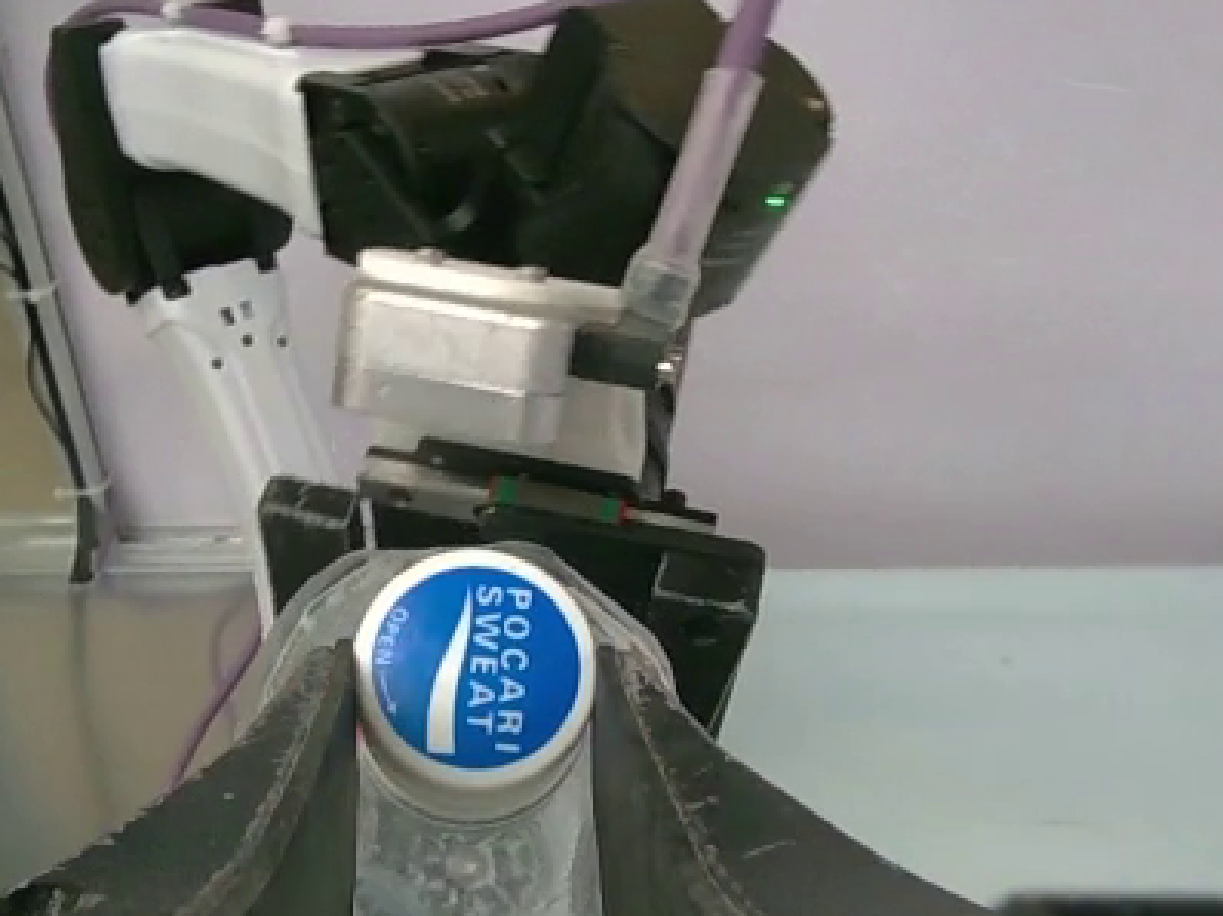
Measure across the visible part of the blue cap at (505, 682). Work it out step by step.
Physical size ≈ 2.7 cm
Opposite edges: (361, 682), (591, 682)
Size in the image = 591 - 361 = 230 px
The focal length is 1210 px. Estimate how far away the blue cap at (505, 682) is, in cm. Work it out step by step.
Distance from the camera = focal length * physical size / size in the image = 1210 * 2.7 / 230 = 14.2 cm
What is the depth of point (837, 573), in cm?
88.7
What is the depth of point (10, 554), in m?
0.936
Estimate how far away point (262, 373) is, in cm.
56.9
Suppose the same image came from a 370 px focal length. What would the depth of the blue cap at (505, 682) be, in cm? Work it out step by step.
Distance from the camera = focal length * physical size / size in the image = 370 * 2.7 / 230 = 4.3 cm
